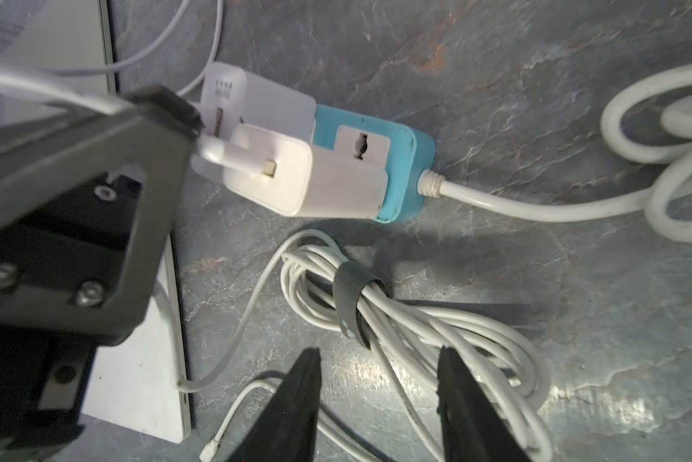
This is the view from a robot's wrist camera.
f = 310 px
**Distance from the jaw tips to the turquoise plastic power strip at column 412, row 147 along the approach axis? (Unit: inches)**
3.2in ahead.

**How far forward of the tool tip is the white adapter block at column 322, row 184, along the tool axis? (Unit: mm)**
About 43mm along the axis.

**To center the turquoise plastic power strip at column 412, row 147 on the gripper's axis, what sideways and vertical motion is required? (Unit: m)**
To line the gripper up with the turquoise plastic power strip at column 412, row 147 in its own frame, it should move 0.017m to the right and 0.038m up.

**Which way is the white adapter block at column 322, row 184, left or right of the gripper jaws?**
Left, judging by the image.

